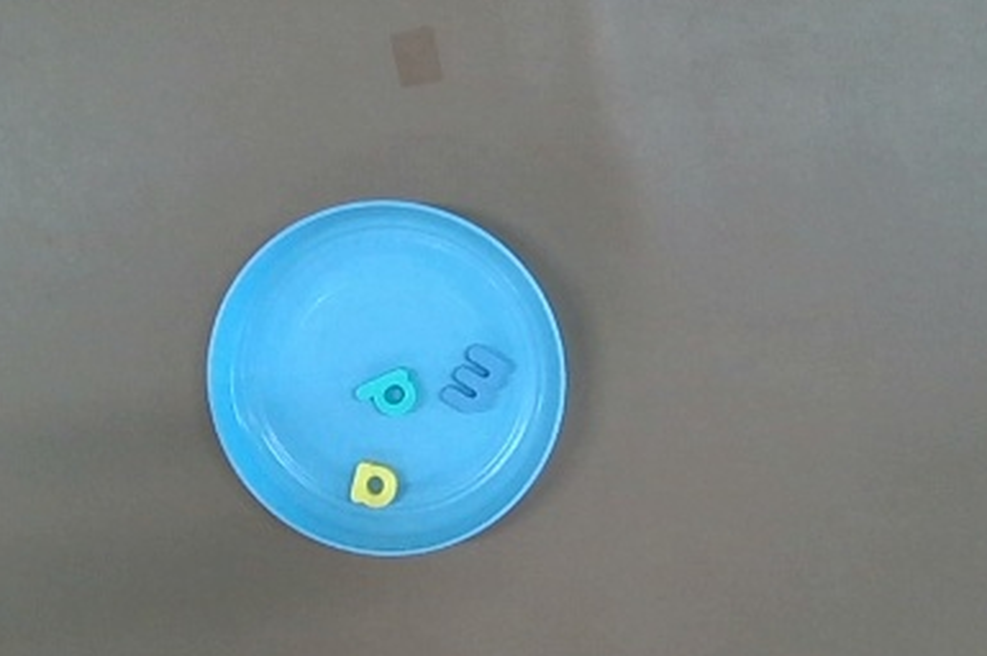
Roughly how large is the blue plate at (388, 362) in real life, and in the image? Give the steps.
True size ≈ 19.7 cm
Edge pixels: (208, 377), (565, 377)
Size in the image = 565 - 208 = 357 px
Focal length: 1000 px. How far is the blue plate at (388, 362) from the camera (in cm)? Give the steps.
Depth = focal length * true size / size in the image = 1000 * 19.7 / 357 = 55.2 cm
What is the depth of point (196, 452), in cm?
57.7
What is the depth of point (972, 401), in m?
0.556
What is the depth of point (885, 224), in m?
0.548
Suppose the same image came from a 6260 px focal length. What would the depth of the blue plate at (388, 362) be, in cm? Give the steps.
Depth = focal length * true size / size in the image = 6260 * 19.7 / 357 = 345.4 cm
